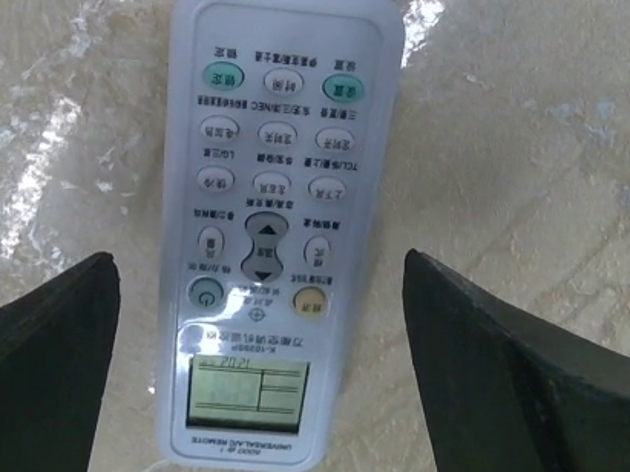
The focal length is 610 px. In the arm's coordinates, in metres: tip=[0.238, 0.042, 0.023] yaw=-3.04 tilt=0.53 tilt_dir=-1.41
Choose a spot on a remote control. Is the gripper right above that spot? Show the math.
Remote control: at (270, 218)
Going straight down, the gripper lands at: (260, 267)
Gap right in the image ≈ 0.003 m
Gap up in the image ≈ 0.016 m
Image right, in the arm's axes = (cos(yaw), sin(yaw)) = (cos(-3.04), sin(-3.04)) = (-0.995, -0.101)
Image up, in the arm's axes = (-sin(yaw), cos(yaw)) = (0.101, -0.995)
Move = gap right × image right + gap up × image up = 0.003 × (-0.995, -0.101) + 0.016 × (0.101, -0.995) = (-0.001, -0.016) m
Goal = tip + move = (0.238, 0.042) + (-0.001, -0.016) = (0.237, 0.026) m
Distance to move = √((-0.001)² + (-0.016)²) = 0.016 m
Lined up (within 0.02 m)? 0.016 < 0.02, so yes
